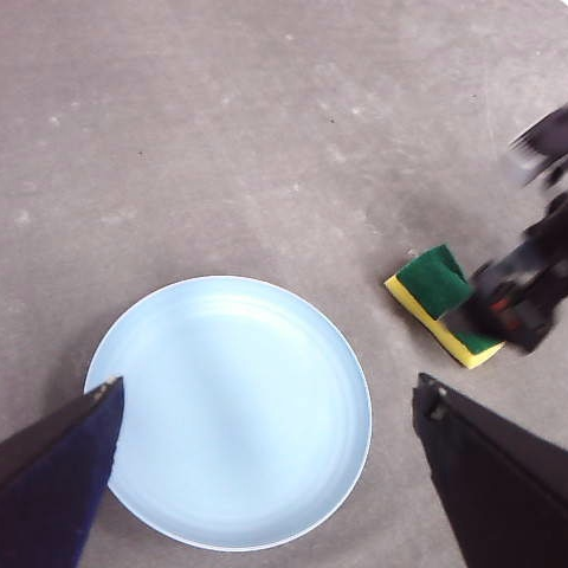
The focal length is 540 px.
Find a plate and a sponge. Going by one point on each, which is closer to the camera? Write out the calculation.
Plate: pixel (245, 434), depth ~ 38.6 cm
Sponge: pixel (430, 286), depth ~ 47.1 cm
Compare the depths: 38.6 < 47.1
Closer: plate
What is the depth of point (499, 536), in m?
0.094
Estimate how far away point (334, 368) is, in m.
0.424
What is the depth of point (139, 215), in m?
0.491
